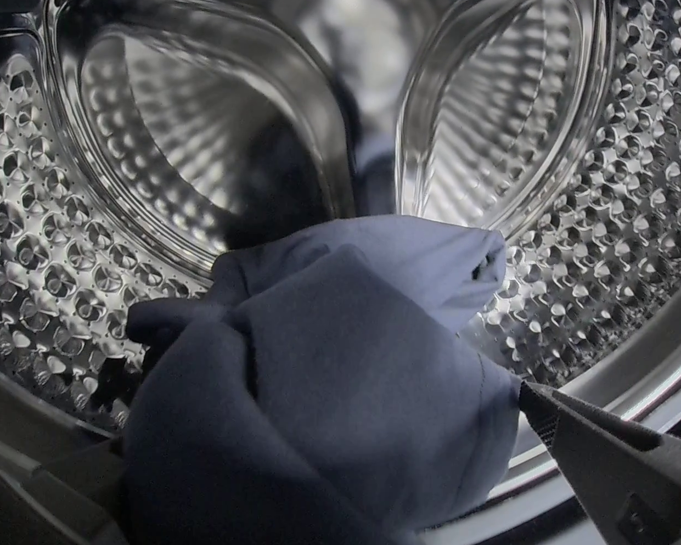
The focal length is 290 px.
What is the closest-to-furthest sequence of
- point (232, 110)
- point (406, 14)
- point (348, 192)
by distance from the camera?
point (406, 14) → point (232, 110) → point (348, 192)

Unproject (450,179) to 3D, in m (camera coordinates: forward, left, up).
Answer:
(0.233, -0.097, 0.083)

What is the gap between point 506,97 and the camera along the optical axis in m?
0.195

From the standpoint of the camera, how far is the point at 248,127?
19.4 cm

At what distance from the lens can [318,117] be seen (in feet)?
0.615

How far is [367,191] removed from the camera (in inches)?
8.86

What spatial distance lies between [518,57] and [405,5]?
0.395 feet

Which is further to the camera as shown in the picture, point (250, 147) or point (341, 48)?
point (250, 147)

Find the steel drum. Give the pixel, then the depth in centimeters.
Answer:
(184, 100), 17.6 centimeters

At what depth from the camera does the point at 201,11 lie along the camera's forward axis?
13.5 cm

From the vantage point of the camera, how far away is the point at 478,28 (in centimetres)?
14.8

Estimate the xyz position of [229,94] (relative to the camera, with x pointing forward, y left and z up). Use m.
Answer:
(0.176, 0.083, 0.124)

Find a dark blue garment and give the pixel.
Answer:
(337, 397)

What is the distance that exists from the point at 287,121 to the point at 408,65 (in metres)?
0.096

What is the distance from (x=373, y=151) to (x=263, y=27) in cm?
11.8

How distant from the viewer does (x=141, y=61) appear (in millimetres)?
153

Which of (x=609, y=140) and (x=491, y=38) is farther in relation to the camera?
(x=609, y=140)

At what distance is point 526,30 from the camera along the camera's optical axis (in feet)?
0.524

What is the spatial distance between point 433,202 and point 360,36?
0.500ft
